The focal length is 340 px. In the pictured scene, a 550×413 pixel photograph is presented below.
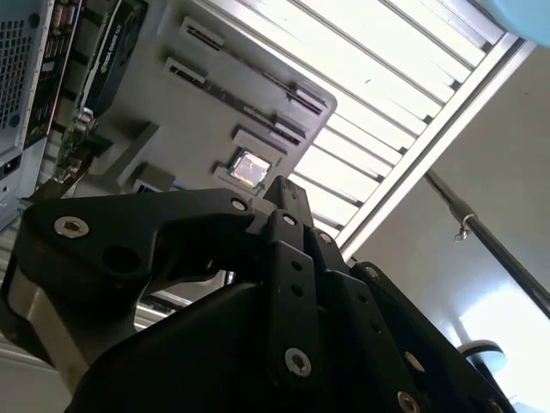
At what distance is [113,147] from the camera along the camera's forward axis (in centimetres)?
35.4

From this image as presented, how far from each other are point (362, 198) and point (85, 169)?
0.976 feet

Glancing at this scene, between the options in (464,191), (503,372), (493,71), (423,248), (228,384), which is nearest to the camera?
(228,384)

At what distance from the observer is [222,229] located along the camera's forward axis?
0.103 meters

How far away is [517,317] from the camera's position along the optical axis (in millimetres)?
1722

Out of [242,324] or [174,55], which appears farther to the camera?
[174,55]

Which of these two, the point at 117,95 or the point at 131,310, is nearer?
the point at 131,310

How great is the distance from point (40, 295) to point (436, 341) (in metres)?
0.094

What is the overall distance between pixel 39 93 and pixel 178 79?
116 millimetres

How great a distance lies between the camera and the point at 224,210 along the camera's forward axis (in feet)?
0.339

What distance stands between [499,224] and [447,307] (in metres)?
0.509

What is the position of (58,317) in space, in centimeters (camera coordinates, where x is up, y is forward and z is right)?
(-2.1, 6.4, -4.1)

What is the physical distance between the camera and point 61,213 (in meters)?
0.073

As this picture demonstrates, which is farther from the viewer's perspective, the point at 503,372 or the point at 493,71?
the point at 503,372

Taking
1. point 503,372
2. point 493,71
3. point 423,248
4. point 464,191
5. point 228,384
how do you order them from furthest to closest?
point 503,372
point 423,248
point 464,191
point 493,71
point 228,384

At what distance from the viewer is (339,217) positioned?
0.420 meters

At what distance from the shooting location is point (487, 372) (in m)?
1.959

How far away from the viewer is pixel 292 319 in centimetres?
7.2

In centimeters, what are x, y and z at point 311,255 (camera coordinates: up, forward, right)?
(-1.6, 11.4, 1.2)

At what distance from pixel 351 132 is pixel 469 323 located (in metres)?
1.799

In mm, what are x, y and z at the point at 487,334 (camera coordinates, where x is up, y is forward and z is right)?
(-685, 1797, 1139)

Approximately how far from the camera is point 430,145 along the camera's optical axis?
1.223ft

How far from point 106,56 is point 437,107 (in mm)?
310
